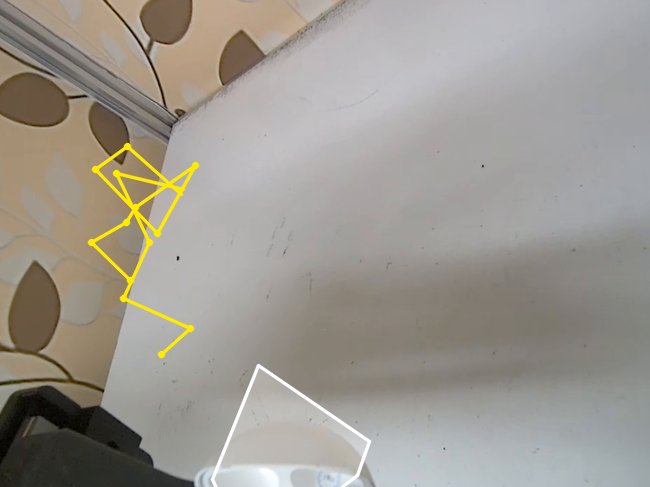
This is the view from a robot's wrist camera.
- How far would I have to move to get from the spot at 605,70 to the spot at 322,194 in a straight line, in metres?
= 0.235
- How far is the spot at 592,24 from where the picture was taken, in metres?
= 0.307
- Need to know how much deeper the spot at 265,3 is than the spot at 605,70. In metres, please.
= 0.316
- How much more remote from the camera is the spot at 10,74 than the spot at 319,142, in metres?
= 0.206
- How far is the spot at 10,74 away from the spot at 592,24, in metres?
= 0.700
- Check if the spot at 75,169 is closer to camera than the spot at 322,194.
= nope
